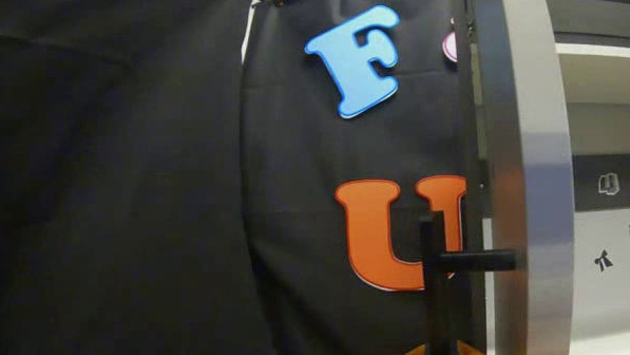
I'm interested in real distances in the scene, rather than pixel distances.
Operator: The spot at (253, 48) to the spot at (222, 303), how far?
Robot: 757 mm.
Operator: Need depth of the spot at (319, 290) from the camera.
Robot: 806 mm.
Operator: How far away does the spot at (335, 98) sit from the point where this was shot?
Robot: 809 mm.
